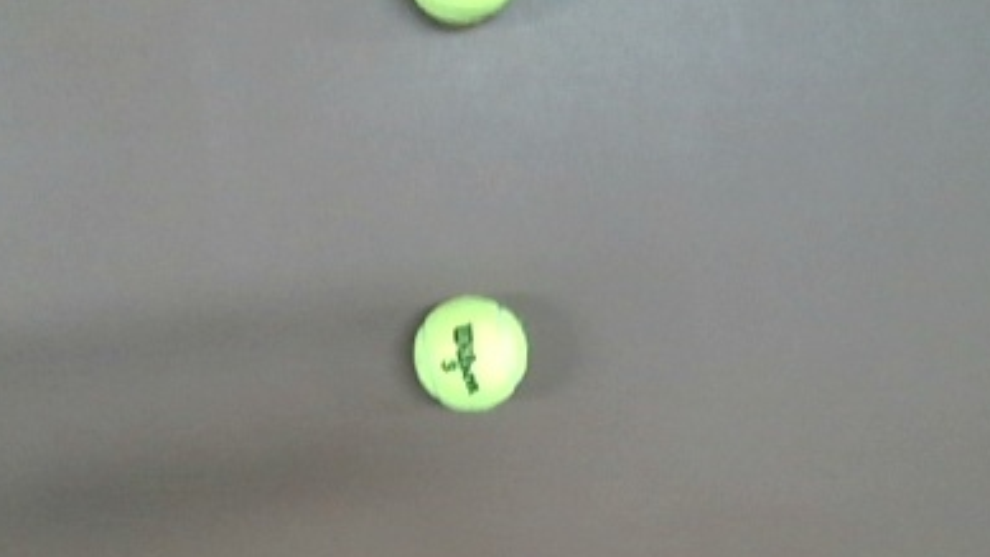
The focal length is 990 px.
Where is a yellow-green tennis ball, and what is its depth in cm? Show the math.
Location: (469, 342)
Edge pixels: (472, 296), (472, 410)
Apparent size = 410 - 296 = 114 px
Actual size ≈ 6.8 cm
Depth = focal length × actual size / apparent size = 990 × 6.8 / 114 = 59.1 cm
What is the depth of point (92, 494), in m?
0.664
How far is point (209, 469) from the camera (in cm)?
65.8
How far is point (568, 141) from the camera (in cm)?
61.0
